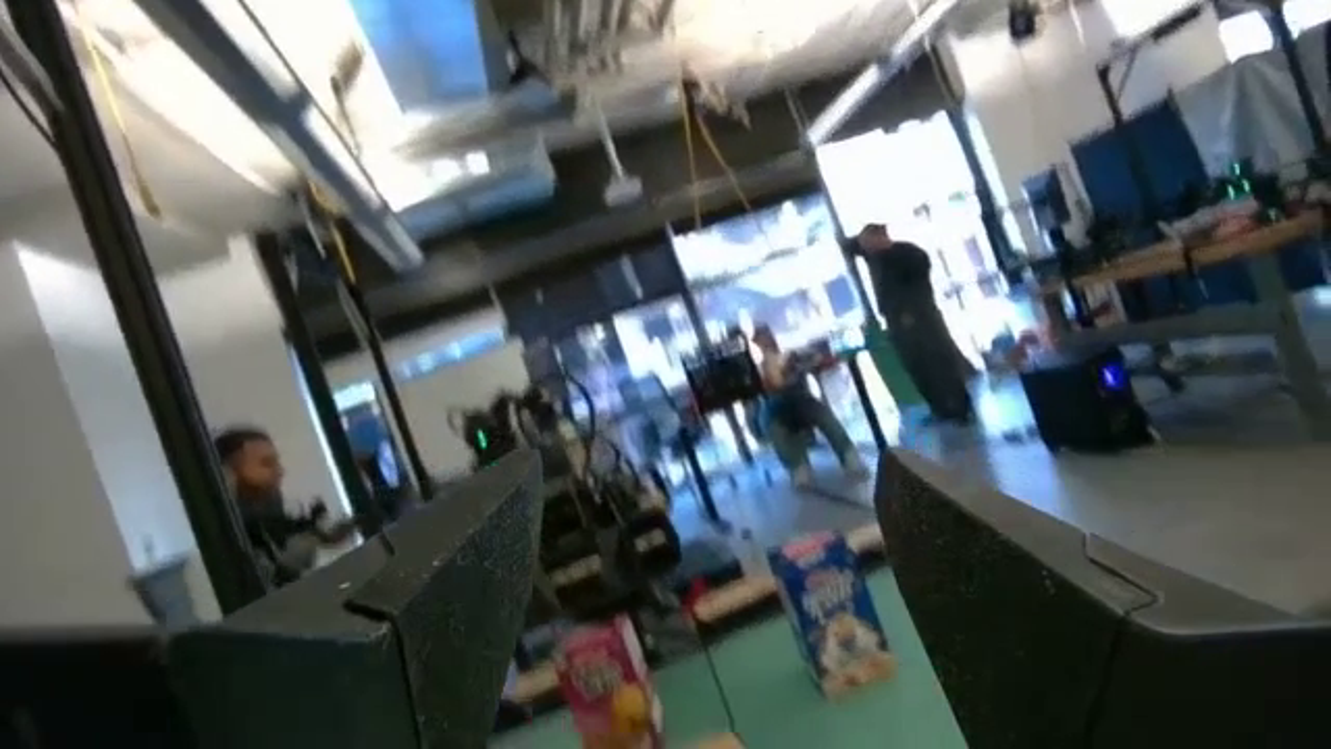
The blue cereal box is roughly 7.6 centimetres across.
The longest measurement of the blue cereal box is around 14.1 centimetres.
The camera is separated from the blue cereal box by 62.7 centimetres.
